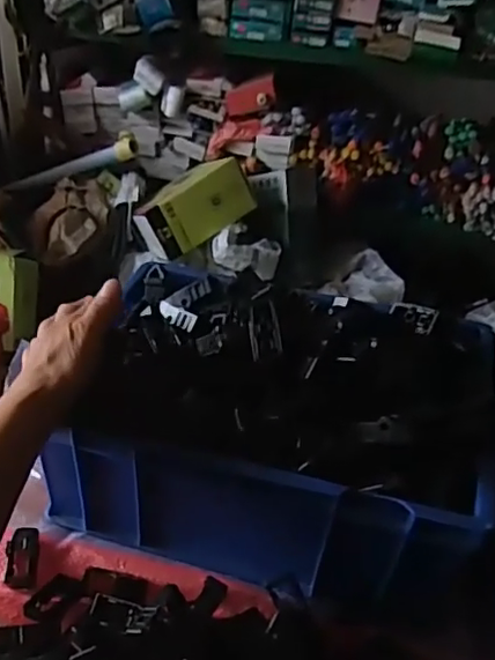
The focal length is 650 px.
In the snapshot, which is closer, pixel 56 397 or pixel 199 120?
pixel 56 397

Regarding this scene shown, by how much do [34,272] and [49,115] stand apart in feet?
1.895

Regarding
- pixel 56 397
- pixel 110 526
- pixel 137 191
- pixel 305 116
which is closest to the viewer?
pixel 56 397

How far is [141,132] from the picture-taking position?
1895mm

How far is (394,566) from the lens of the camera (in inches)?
17.55

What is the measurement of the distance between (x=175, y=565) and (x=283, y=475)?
5.07 inches

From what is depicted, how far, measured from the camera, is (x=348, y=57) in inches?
65.91

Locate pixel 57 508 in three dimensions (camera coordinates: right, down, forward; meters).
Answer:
(-0.164, 0.153, 0.533)

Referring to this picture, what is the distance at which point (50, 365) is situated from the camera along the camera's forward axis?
0.418 m

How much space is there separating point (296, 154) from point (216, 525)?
1410mm

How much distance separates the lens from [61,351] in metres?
0.425

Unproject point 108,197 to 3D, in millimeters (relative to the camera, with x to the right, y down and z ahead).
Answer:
(-345, -315, 1649)

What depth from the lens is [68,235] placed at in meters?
1.571

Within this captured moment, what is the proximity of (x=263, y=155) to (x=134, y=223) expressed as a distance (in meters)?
0.412

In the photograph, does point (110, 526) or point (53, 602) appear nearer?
point (53, 602)

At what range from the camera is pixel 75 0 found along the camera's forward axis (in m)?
1.628

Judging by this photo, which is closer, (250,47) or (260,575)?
(260,575)

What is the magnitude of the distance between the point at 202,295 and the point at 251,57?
131.5 cm

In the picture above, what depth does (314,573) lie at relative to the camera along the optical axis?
0.476 meters

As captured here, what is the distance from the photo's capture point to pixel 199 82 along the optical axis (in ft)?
5.802

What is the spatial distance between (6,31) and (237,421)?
1.657 meters

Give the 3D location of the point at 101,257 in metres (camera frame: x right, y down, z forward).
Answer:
(-0.352, -0.167, 1.584)

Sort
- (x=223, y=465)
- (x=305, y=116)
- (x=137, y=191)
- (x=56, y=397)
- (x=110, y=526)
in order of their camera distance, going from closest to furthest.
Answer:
(x=56, y=397), (x=223, y=465), (x=110, y=526), (x=137, y=191), (x=305, y=116)
